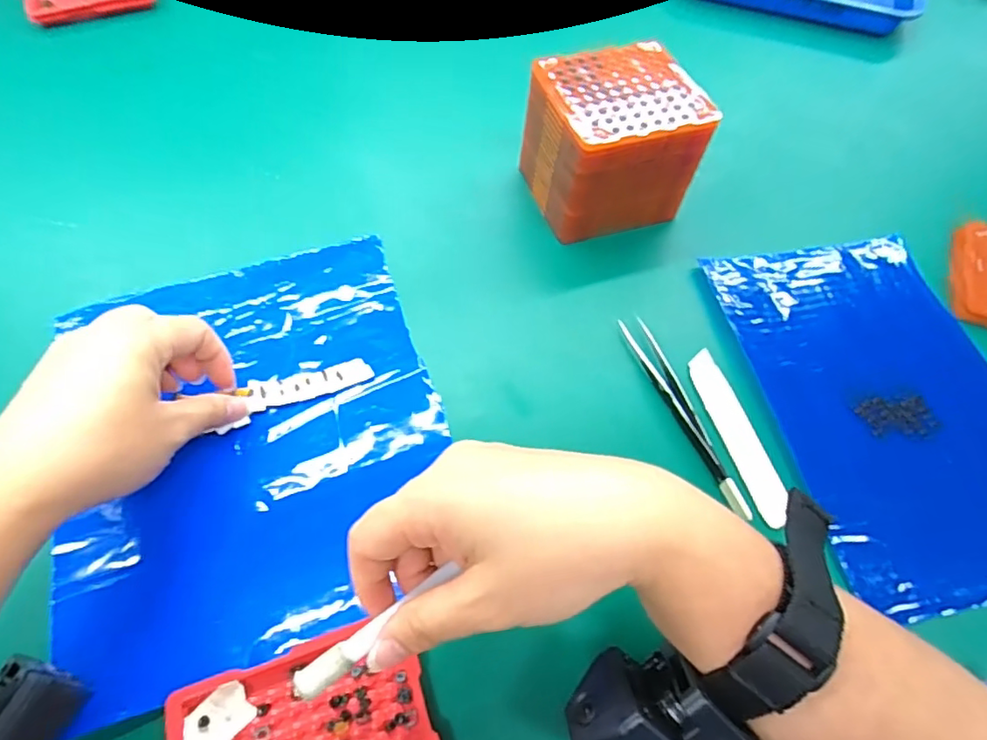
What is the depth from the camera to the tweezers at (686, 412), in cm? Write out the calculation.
Edges: (622, 320), (748, 521)
Actual size across the line of sight: about 13.0 cm
Apparent size = sqrt((748 - 622)^2 + (521 - 320)^2) = 237 px
Focal length: about 570 px
Distance = focal length * actual size / apparent size = 570 * 13.0 / 237 = 31.3 cm
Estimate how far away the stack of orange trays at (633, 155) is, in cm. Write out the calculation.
Edges: (524, 123), (719, 123)
Actual size across the line of sight: about 13.0 cm
Apparent size = 719 - 524 = 195 px
Distance = focal length * actual size / apparent size = 570 * 13.0 / 195 = 38.0 cm
